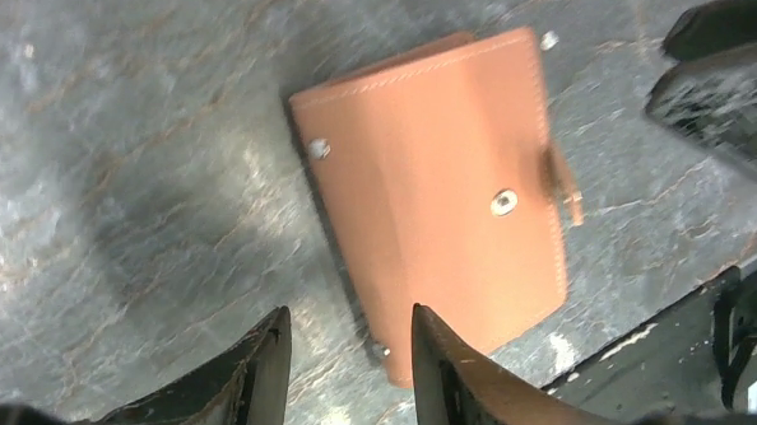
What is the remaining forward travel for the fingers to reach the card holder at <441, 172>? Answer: 4.0 cm
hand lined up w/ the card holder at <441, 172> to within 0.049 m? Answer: yes
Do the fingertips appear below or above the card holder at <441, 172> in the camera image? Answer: below
